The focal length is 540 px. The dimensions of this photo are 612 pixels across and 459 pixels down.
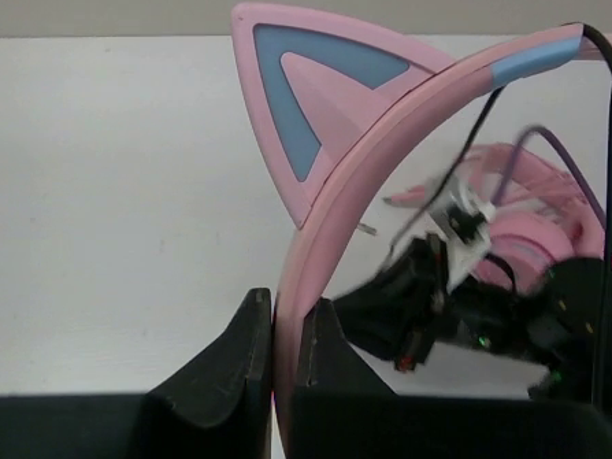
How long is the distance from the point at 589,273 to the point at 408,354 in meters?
0.147

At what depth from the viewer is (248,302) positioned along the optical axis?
131 mm

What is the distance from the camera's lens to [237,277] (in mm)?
612

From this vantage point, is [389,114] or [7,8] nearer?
[389,114]

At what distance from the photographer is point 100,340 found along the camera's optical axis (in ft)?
1.878

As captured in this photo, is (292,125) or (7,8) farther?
(7,8)

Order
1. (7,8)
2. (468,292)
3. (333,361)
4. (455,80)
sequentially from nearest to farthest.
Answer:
1. (333,361)
2. (455,80)
3. (468,292)
4. (7,8)

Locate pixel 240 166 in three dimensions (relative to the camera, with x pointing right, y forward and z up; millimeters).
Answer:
(-82, 676, 78)

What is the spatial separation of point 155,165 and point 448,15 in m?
0.456

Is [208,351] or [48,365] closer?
[208,351]

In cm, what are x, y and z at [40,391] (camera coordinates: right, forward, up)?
(-27.2, 54.6, -16.5)

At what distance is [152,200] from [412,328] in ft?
1.210

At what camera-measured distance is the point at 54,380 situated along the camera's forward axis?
1.810 ft

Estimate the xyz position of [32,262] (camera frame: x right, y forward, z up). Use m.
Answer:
(-0.308, 0.605, -0.037)

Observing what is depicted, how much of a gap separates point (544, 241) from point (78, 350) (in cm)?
49.5

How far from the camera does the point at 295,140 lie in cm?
12.4

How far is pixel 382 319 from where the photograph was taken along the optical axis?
430 millimetres

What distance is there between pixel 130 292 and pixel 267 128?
51.7cm

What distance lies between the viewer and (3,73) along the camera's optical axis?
0.716m

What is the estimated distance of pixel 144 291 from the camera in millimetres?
599

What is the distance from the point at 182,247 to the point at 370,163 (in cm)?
52.6

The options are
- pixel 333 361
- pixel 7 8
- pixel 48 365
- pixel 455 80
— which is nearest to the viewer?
pixel 333 361

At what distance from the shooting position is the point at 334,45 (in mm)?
123
